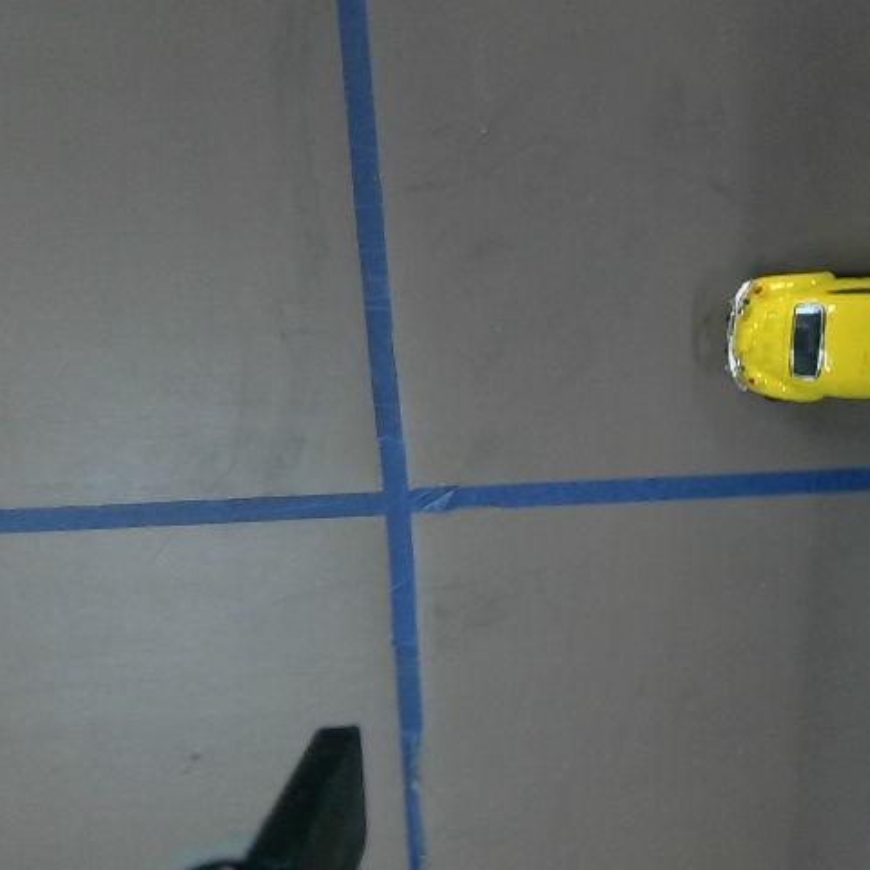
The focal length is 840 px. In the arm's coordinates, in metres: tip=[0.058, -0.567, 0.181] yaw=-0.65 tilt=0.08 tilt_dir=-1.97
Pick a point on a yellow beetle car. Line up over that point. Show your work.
Yellow beetle car: pixel (814, 336)
Spot straight below the gripper: (573, 502)
Error right in the image: about 0.083 m
Error up in the image: about 0.067 m
Image right, in the arm's axes = (cos(yaw), sin(yaw)) = (cos(-0.65), sin(-0.65)) = (0.796, -0.605)
Image up, in the arm's axes = (-sin(yaw), cos(yaw)) = (0.605, 0.796)
Move = error right * image right + error up * image up = 0.083 * (0.796, -0.605) + 0.067 * (0.605, 0.796) = (0.107, 0.003) m
Goal = tip + move = (0.058, -0.567) + (0.107, 0.003) = (0.165, -0.564) m
Distance to move = sqrt(0.107^2 + 0.003^2) = 0.107 m
Lined up to begin with (within 0.02 m)? 0.107 >= 0.02, so no
